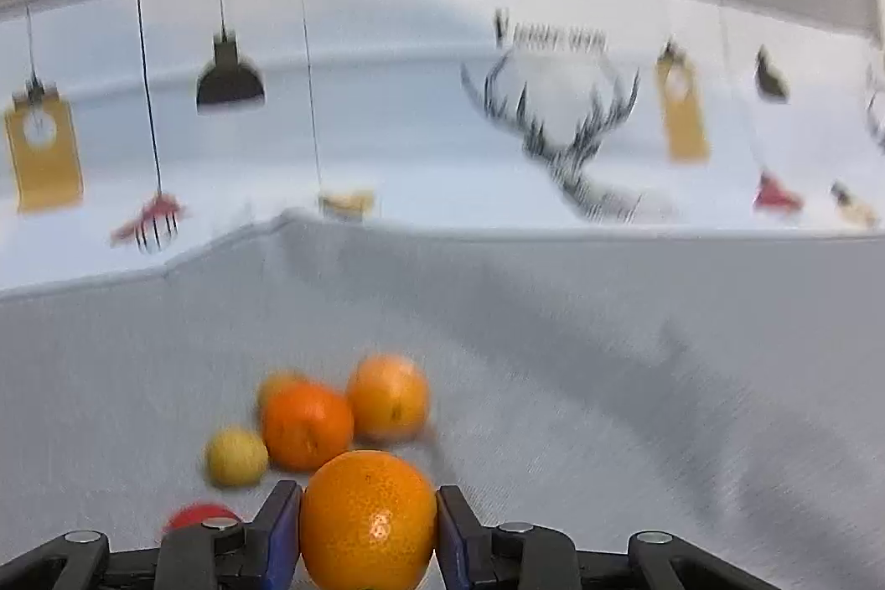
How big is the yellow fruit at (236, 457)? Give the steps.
Real size: about 2.5 cm
Endpoints: (236, 426), (236, 489)
Size in the image = 489 - 426 = 63 px
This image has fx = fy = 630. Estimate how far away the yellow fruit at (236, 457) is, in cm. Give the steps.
Distance from the camera = focal length * real size / size in the image = 630 * 2.5 / 63 = 25.0 cm
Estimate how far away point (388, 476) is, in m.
0.127
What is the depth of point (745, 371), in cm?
28.4
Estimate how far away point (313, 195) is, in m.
0.472
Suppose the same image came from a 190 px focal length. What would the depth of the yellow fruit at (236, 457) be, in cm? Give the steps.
Distance from the camera = focal length * real size / size in the image = 190 * 2.5 / 63 = 7.5 cm
